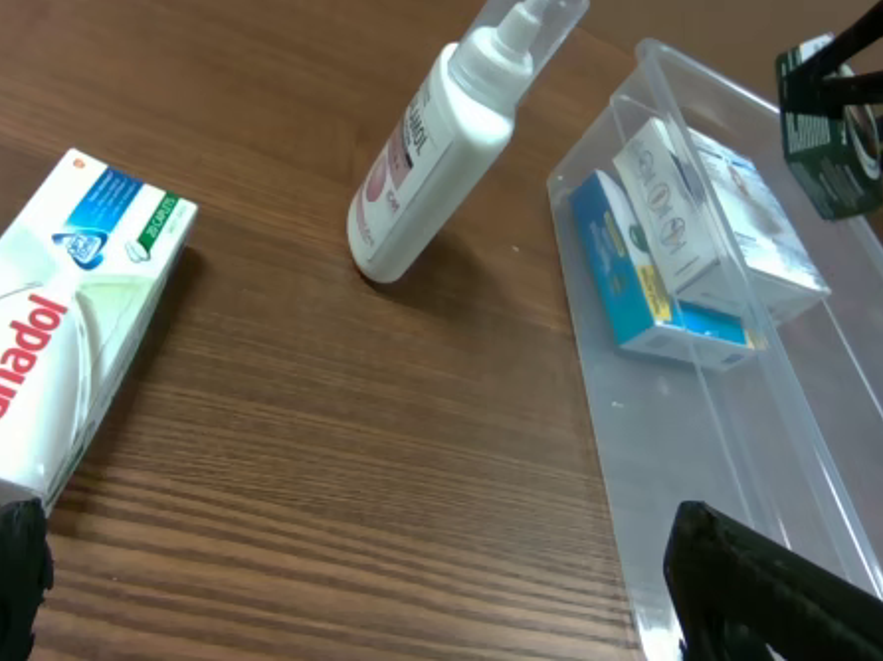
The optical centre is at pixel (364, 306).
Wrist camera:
**Quick one: the small white bottle relative to the gripper fingertips, in centimetres, axes x forward, y left, z up?**
(13.8, -3.3, 9.5)

